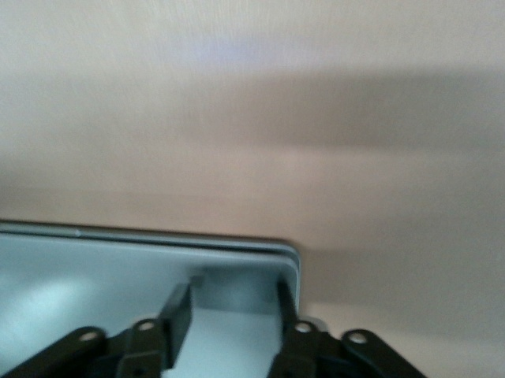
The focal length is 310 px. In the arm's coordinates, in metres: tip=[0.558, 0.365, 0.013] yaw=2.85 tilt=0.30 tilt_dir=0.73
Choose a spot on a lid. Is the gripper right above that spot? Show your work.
Lid: at (95, 276)
Spot straight below the gripper: (237, 289)
Offset right in the image ≈ -0.089 m
Offset up in the image ≈ -0.002 m
Image right, in the arm's axes = (cos(yaw), sin(yaw)) = (cos(2.85), sin(2.85)) = (-0.958, 0.287)
Image up, in the arm's axes = (-sin(yaw), cos(yaw)) = (-0.287, -0.958)
Move = offset right × image right + offset up × image up = -0.089 × (-0.958, 0.287) + (-0.002) × (-0.287, -0.958) = (0.086, -0.024) m
New position = tip + move = (0.558, 0.365) + (0.086, -0.024) = (0.644, 0.341) m
Length of the move = √(0.086² + (-0.024)²) = 0.089 m
Lined up (within 0.02 m)? 0.089 ≥ 0.02, so no
